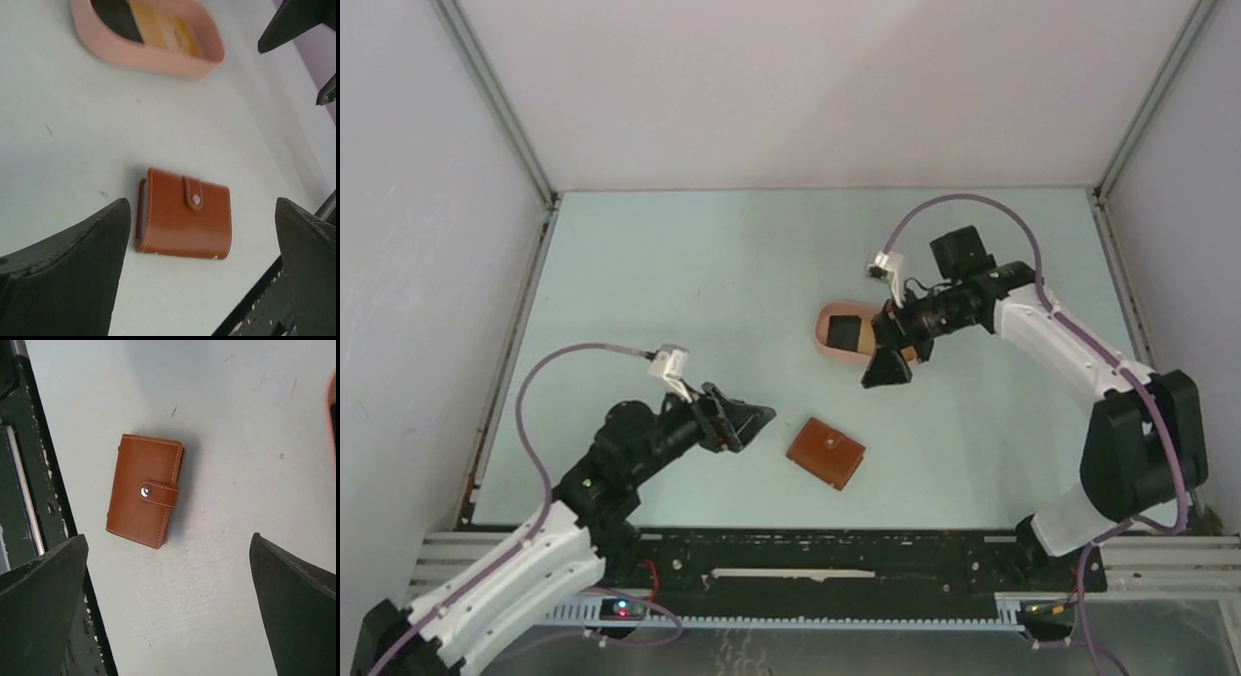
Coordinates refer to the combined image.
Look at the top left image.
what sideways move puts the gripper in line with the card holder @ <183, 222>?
Left: 19 mm
